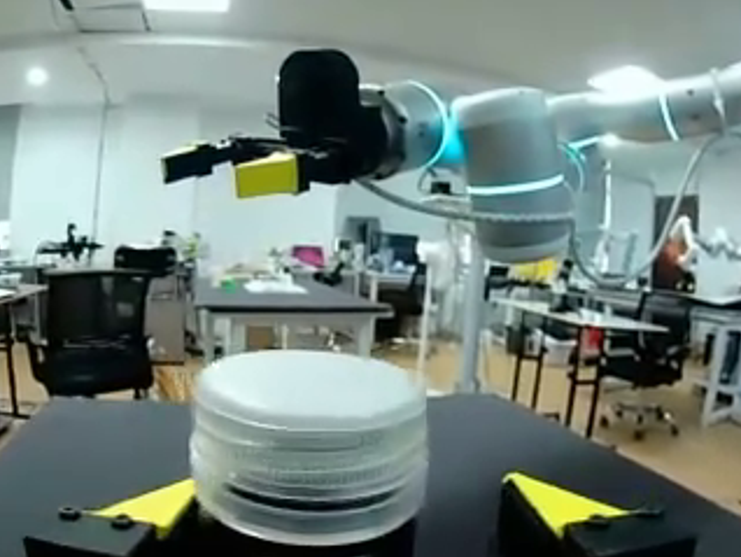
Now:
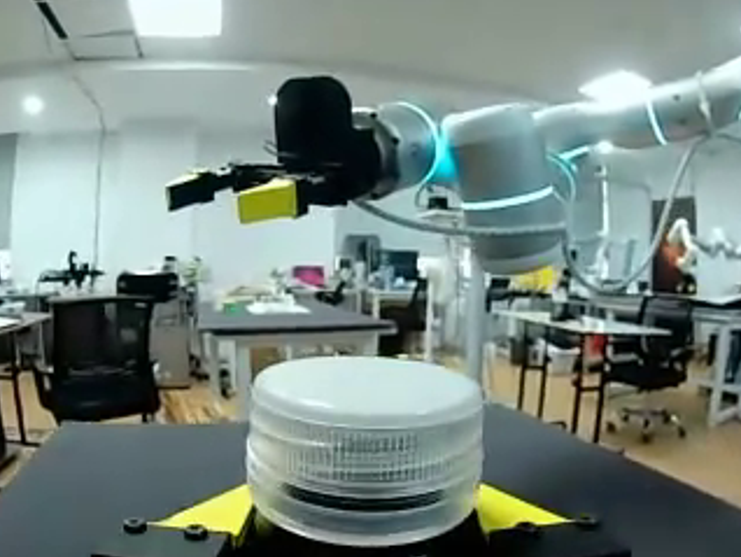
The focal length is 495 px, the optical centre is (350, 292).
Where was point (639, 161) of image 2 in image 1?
[645, 157]
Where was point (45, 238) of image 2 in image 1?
[45, 210]
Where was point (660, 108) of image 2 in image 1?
[673, 102]
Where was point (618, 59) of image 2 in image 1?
[625, 56]
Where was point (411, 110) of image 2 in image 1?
[420, 90]
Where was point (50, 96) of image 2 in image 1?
[54, 68]
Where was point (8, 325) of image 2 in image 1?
[3, 296]
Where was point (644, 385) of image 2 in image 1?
[639, 381]
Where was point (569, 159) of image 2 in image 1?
[578, 149]
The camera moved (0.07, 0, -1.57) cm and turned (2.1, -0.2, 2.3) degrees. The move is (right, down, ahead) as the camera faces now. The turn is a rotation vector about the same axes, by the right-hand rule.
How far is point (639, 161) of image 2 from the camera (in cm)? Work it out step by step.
Same point in image 1: (645, 157)
Lens distortion: too large to triangulate
Depth by eye ~ 472.3 cm
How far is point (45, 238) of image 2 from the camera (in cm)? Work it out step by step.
Same point in image 1: (45, 210)
Lens distortion: too large to triangulate
Depth by eye ~ 337.6 cm
